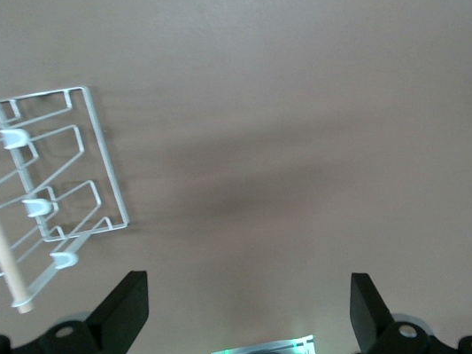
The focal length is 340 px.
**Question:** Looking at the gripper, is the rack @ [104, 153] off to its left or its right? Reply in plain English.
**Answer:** The rack @ [104, 153] lies to the gripper's left.

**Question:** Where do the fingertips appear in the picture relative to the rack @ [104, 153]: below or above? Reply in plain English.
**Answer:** The fingertips appear below the rack @ [104, 153] in the picture.

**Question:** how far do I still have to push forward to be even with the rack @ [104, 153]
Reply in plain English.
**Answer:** Projected onto the approach axis, the distance from the fingertips to the rack @ [104, 153] comes to 14.3 in.

